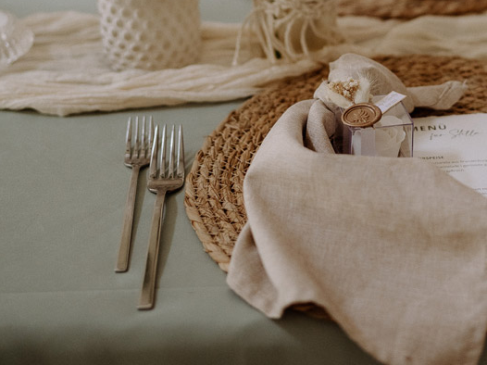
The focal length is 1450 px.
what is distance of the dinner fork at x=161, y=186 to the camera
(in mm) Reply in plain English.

The dinner fork at x=161, y=186 sits about 1130 millimetres away.

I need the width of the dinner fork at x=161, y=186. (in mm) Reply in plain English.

About 27 millimetres across.

